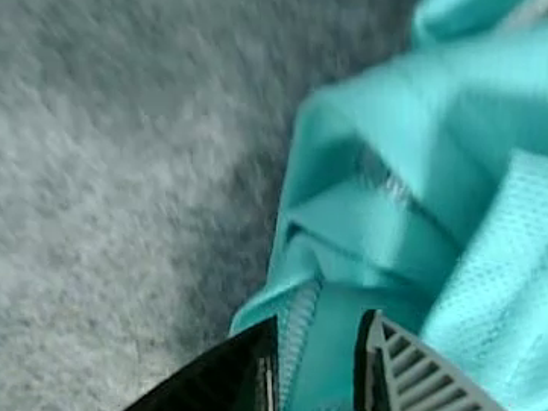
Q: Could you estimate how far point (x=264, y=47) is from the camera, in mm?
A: About 139mm.
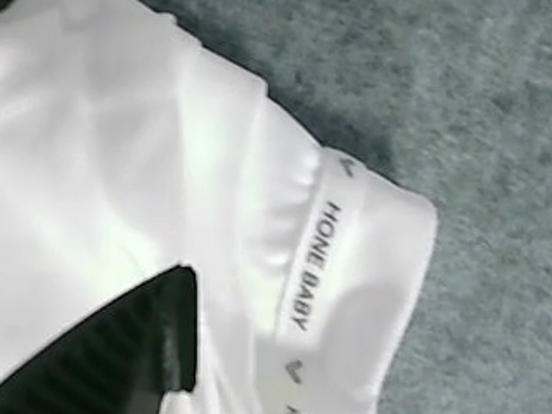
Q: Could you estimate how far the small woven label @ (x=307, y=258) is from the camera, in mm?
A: About 171mm.
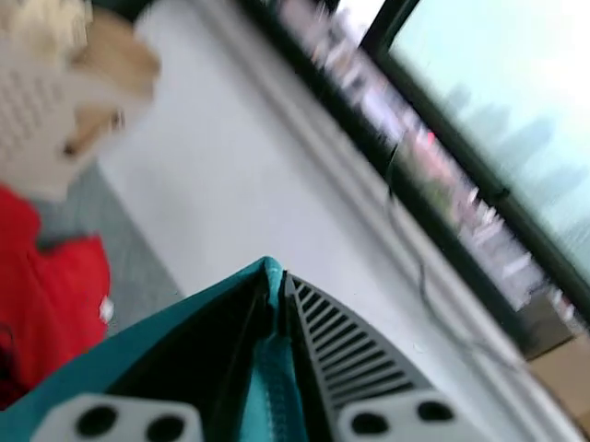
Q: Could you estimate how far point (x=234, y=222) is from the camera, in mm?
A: About 457mm.
